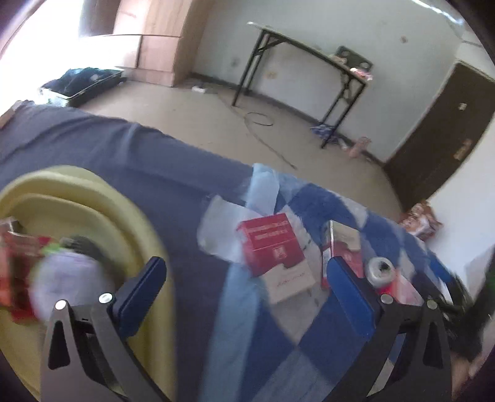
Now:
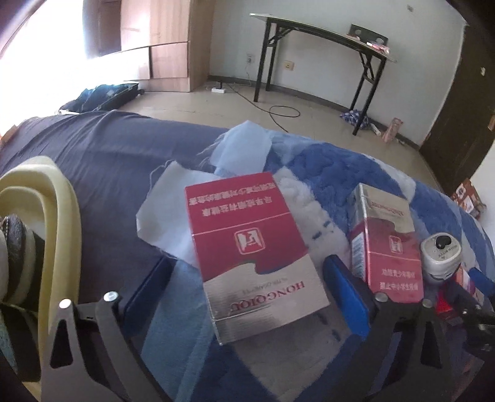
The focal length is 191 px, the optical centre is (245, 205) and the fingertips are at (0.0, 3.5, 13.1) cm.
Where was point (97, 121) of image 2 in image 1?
[125, 134]
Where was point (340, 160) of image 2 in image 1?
[319, 199]
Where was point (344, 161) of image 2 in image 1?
[321, 200]
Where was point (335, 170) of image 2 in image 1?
[315, 207]
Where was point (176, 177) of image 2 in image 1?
[221, 207]
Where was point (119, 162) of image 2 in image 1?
[165, 185]
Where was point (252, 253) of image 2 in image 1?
[282, 259]
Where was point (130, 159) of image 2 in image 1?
[175, 185]
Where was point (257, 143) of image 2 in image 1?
[272, 187]
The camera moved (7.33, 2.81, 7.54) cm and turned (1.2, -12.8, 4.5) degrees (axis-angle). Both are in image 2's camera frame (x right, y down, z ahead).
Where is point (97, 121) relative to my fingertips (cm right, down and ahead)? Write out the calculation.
Same point in image 1: (125, 134)
Lens distortion: too large to triangulate
Estimated depth ≈ 18.0 cm
Right of the camera ≈ -19.9 cm
Down from the camera ≈ -11.3 cm
From the fingertips = (right, down, depth) − fingertips = (-19.9, -11.3, 18.0) − (0.0, 3.5, 13.1) = (-19.9, -14.8, 4.9) cm
Would the fingertips close on that exact spot? no
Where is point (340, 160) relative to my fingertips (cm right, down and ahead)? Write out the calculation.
Same point in image 1: (319, 199)
Lens distortion: too large to triangulate
Estimated depth ≈ 15.9 cm
Right of the camera ≈ 8.8 cm
Down from the camera ≈ -4.2 cm
From the fingertips = (right, down, depth) − fingertips = (8.8, -4.2, 15.9) − (0.0, 3.5, 13.1) = (8.8, -7.7, 2.8) cm
Would the fingertips close on that exact spot? no
